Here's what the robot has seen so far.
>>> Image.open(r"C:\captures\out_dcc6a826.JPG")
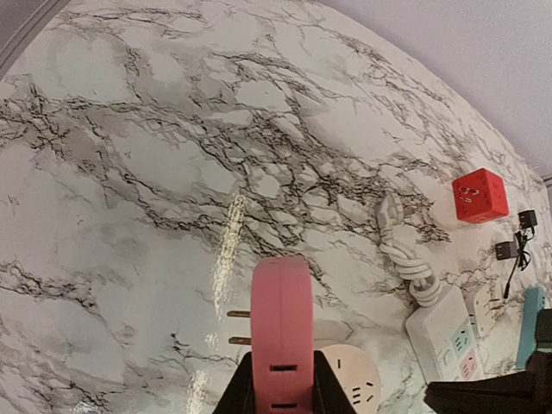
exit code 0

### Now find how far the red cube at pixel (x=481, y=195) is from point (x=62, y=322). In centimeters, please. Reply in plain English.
In the real scene, point (x=62, y=322) and the red cube at pixel (x=481, y=195) are separated by 46.5 centimetres, point to point.

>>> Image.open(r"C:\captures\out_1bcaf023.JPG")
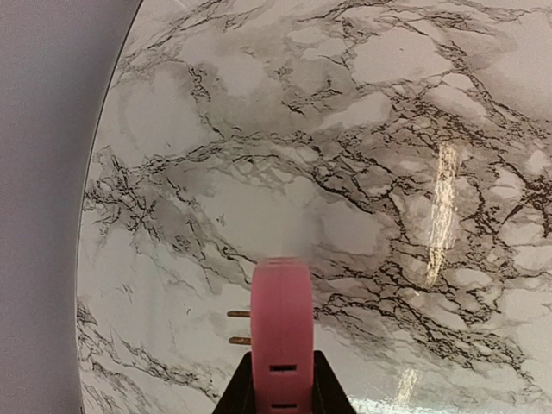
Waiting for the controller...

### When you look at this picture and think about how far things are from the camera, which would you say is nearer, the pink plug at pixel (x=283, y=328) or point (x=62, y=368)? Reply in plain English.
In this photo, of the pink plug at pixel (x=283, y=328) and point (x=62, y=368), the one closer to the camera is the pink plug at pixel (x=283, y=328).

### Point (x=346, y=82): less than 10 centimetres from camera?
Nope.

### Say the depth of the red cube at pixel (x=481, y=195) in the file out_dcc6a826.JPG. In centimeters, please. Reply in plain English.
The distance between the lens and the red cube at pixel (x=481, y=195) in the file out_dcc6a826.JPG is 32.3 centimetres.

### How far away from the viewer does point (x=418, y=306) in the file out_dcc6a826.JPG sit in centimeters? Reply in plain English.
From where the picture was taken, point (x=418, y=306) in the file out_dcc6a826.JPG is about 28.9 centimetres away.

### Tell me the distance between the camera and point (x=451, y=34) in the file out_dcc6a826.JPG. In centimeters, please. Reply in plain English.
Point (x=451, y=34) in the file out_dcc6a826.JPG appears at a camera distance of 37.2 centimetres.

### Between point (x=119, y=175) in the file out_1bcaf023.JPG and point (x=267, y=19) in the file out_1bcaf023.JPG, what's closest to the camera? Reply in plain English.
Of point (x=119, y=175) in the file out_1bcaf023.JPG and point (x=267, y=19) in the file out_1bcaf023.JPG, nearest the camera position is point (x=267, y=19) in the file out_1bcaf023.JPG.

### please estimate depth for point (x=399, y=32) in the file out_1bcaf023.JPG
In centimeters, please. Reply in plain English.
From the lens, point (x=399, y=32) in the file out_1bcaf023.JPG is about 14.3 centimetres away.

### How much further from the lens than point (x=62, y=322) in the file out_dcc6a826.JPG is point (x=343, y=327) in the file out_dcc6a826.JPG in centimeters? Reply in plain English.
Seen from the camera, point (x=343, y=327) in the file out_dcc6a826.JPG lies further off than point (x=62, y=322) in the file out_dcc6a826.JPG by about 8.7 centimetres.

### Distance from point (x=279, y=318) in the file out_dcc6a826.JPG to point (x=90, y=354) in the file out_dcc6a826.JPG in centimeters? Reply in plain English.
The real-world distance between point (x=90, y=354) in the file out_dcc6a826.JPG and point (x=279, y=318) in the file out_dcc6a826.JPG is approximately 18.3 centimetres.

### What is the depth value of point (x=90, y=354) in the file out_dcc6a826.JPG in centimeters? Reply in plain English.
The range from the camera to point (x=90, y=354) in the file out_dcc6a826.JPG is 16.4 centimetres.

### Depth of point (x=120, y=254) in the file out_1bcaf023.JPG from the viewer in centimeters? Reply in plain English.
The distance from the camera to point (x=120, y=254) in the file out_1bcaf023.JPG comes out to 21.2 centimetres.

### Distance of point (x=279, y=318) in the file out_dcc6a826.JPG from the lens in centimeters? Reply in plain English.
Measured from the camera, point (x=279, y=318) in the file out_dcc6a826.JPG is 7.3 centimetres away.

